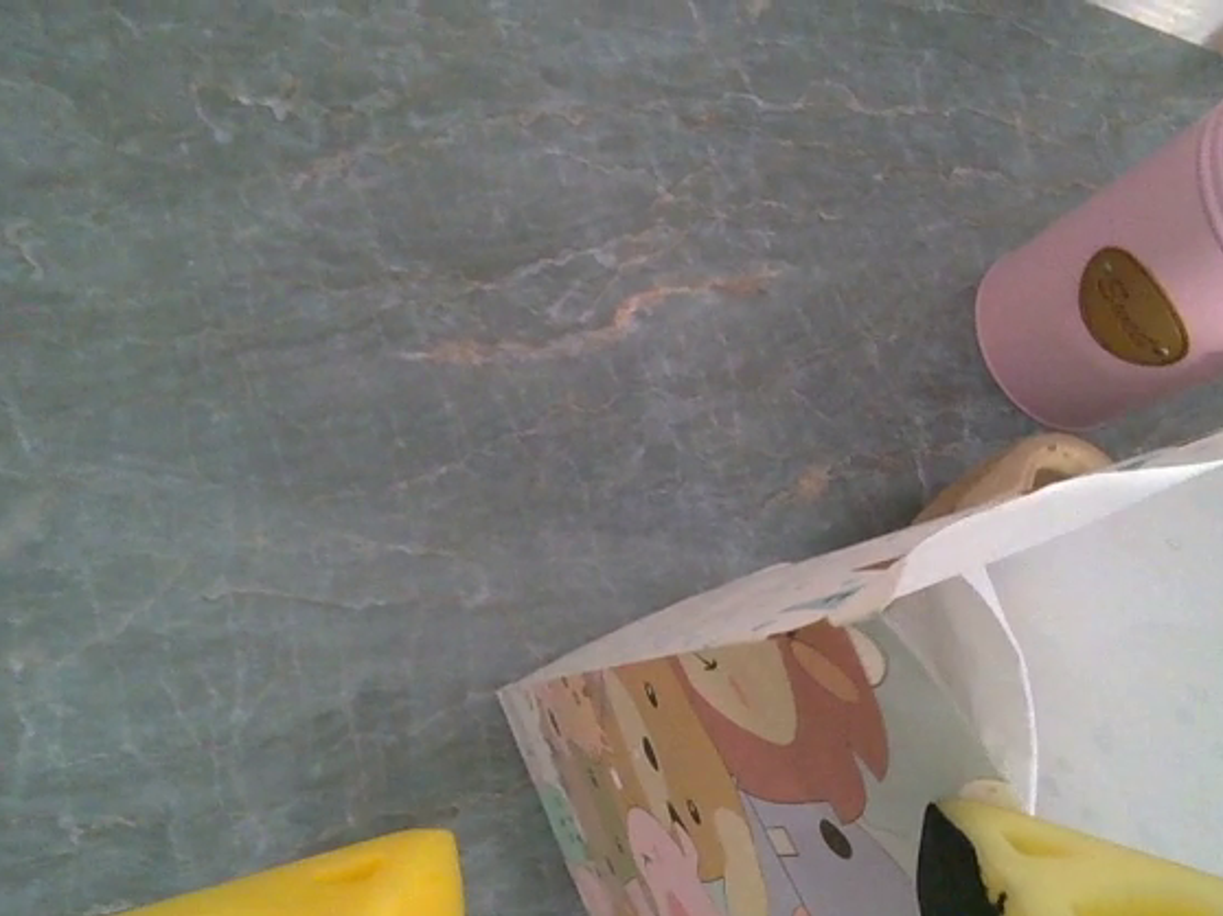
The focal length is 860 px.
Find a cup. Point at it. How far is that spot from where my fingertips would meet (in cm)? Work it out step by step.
Where the fingertips would meet: pixel (688, 847), depth ~ 9.4 cm
Cup: pixel (1178, 279), depth ~ 34.3 cm
Forward = object depth - fingertip depth = 34.3 - 9.4 = 24.9 cm
Right of the fingertips ~ 20.0 cm
Down from the fingertips ~ -13.5 cm
Straight-line distance = sqrt(forward**2 + right**2 + down**2) = sqrt(24.9**2 + 20.0**2 + (-13.5)**2) = 34.7 cm
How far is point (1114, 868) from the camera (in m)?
0.074
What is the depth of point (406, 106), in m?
0.369
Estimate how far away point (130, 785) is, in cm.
28.6
